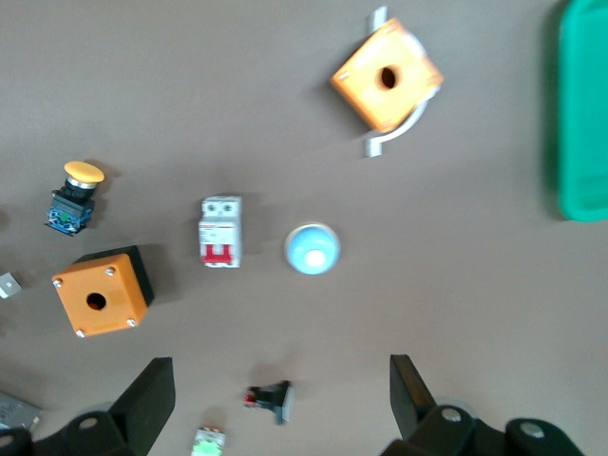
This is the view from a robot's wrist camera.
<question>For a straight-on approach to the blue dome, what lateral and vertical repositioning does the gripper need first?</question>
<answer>Move the gripper 2.2 centimetres right and 0.9 centimetres up.</answer>
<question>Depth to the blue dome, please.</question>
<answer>The depth is 42.9 centimetres.</answer>
